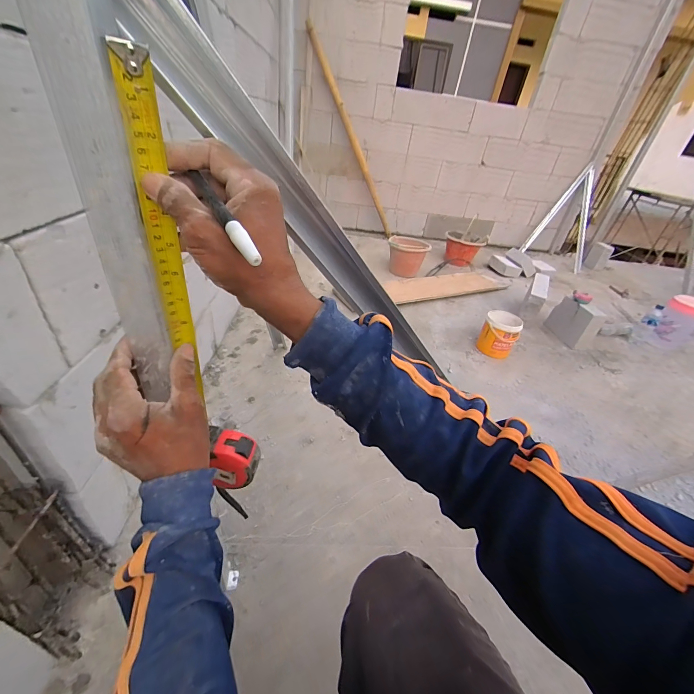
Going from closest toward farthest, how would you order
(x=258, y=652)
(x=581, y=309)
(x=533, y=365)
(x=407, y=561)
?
(x=407, y=561) → (x=258, y=652) → (x=533, y=365) → (x=581, y=309)

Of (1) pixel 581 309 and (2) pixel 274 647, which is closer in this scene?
(2) pixel 274 647

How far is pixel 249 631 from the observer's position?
600mm

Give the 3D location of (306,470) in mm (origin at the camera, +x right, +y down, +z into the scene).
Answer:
(-112, 343, 900)

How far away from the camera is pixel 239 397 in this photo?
1.093 m

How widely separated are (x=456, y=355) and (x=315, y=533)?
40.93 inches

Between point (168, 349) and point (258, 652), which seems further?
point (258, 652)

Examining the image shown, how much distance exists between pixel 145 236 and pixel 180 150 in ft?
0.225

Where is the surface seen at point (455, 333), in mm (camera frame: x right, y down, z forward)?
(581, -71, 1734)

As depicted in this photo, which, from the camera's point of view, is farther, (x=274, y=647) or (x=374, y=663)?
(x=274, y=647)

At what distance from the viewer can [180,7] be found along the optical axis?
20.2cm

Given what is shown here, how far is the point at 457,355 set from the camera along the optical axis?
151.5 cm

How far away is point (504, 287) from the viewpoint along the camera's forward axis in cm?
249.3

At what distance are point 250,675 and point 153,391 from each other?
0.554 metres

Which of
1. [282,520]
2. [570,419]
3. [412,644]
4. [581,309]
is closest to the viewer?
[412,644]

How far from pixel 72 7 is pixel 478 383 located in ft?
4.592

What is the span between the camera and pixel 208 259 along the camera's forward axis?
0.716ft

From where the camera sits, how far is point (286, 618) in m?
0.629

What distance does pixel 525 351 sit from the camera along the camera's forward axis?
1623 mm

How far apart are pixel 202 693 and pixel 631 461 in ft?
4.513

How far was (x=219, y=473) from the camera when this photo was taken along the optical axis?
40.2 cm

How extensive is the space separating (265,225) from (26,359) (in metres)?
0.442

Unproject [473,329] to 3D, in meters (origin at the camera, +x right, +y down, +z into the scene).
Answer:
(0.685, -0.097, 1.752)
